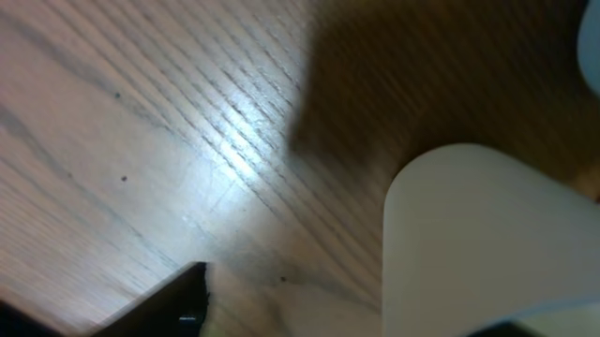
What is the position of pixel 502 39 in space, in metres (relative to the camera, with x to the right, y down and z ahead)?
(0.069, -0.045, 0.104)

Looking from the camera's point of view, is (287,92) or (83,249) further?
(83,249)

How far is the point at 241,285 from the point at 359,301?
0.222 ft

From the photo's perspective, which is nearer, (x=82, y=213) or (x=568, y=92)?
(x=568, y=92)

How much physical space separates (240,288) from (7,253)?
14.7 centimetres

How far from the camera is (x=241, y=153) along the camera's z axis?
0.445ft

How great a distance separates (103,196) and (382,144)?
141mm

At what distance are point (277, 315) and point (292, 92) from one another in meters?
0.135

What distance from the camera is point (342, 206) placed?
14.2 centimetres

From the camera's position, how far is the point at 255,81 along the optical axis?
0.120 metres

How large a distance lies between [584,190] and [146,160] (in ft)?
0.629

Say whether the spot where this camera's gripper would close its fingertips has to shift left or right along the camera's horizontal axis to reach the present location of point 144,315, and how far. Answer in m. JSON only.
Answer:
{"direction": "left", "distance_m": 0.031}

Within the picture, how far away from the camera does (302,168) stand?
13.5 cm

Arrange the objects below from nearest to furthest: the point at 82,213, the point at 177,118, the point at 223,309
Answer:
the point at 177,118 < the point at 82,213 < the point at 223,309

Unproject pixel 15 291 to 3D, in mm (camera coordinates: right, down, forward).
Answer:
(-192, 82, 202)

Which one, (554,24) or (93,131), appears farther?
(93,131)

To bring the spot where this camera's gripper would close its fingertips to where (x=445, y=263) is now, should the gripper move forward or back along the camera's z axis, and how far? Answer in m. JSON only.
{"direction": "back", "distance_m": 0.027}

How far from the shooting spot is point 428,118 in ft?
0.390

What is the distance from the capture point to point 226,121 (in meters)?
0.129

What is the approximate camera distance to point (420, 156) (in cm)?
12.3

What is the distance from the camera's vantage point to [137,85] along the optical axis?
126 millimetres

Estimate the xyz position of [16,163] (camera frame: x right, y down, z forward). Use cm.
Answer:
(-14.4, -0.3, 15.2)

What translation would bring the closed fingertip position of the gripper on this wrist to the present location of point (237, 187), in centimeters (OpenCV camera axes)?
(-3.0, -2.5, 4.9)

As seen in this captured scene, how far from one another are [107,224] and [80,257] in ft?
0.124

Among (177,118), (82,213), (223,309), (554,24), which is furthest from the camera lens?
(223,309)

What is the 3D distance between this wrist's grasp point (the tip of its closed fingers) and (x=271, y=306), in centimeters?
9.9

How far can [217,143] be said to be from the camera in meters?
0.134
